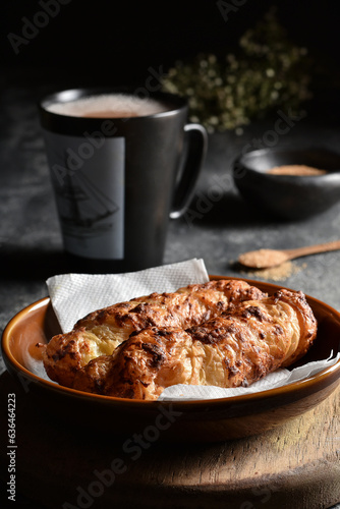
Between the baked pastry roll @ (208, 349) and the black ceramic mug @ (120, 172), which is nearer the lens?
It's the baked pastry roll.
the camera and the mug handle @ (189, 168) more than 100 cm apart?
Nope
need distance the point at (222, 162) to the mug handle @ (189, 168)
About 18.1 cm, straight-line.
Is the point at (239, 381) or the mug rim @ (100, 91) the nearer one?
It looks like the point at (239, 381) is nearer.
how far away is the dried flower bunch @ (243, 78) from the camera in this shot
About 92.1 cm.
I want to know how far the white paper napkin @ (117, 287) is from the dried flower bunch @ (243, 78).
About 47.3 cm.
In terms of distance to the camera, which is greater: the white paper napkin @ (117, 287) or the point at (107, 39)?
I think the point at (107, 39).
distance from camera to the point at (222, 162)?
83.1 cm or so.
